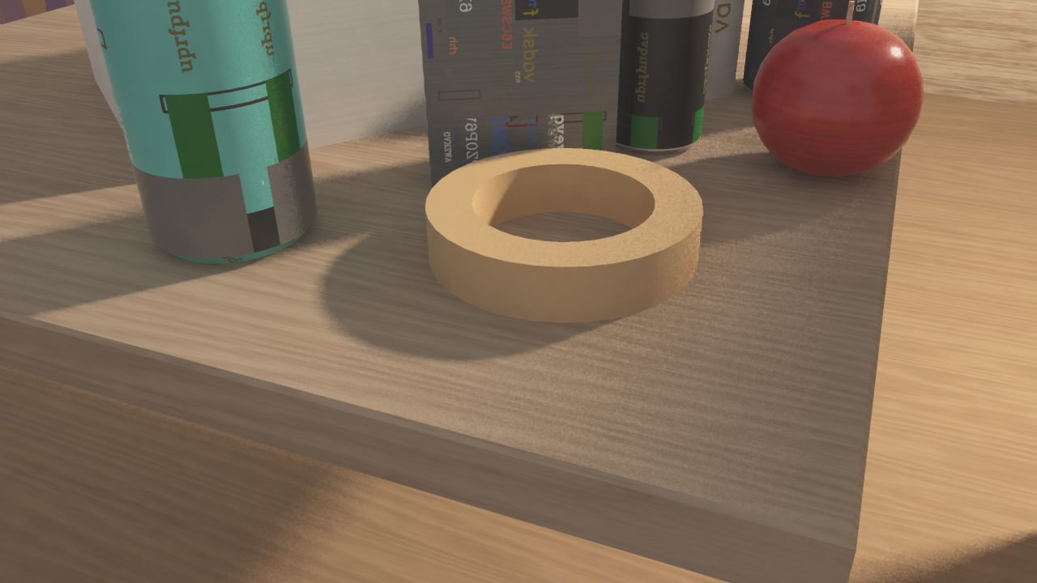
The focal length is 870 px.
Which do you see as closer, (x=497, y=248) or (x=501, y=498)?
(x=501, y=498)

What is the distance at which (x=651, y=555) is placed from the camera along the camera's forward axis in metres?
0.26

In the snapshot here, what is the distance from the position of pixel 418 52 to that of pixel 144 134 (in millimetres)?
189

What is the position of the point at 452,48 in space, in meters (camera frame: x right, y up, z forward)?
(-0.030, 0.110, 0.395)

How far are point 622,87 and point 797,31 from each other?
0.290ft

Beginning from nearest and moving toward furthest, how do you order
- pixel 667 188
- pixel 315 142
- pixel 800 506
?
pixel 800 506 < pixel 667 188 < pixel 315 142

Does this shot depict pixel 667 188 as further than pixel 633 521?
Yes

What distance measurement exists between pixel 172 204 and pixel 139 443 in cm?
106.1

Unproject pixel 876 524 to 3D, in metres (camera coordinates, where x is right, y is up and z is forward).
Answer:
(0.464, -0.302, 1.133)

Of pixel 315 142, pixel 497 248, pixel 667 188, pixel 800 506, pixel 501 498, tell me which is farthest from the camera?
pixel 315 142

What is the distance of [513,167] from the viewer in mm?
394

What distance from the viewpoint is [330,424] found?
294 millimetres

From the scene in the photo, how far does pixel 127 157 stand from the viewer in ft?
1.56

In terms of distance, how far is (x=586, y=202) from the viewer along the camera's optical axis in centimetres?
40.3

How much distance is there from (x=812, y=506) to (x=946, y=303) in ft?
4.97

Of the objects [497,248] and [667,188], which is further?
[667,188]

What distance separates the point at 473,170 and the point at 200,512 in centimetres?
94.2

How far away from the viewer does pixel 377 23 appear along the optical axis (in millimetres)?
469

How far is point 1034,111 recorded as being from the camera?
2.45 m

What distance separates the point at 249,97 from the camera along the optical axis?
33.7 centimetres

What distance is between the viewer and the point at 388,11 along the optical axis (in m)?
0.47

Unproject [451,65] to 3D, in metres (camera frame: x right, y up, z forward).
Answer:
(-0.030, 0.103, 0.399)

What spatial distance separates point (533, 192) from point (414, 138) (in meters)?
0.12
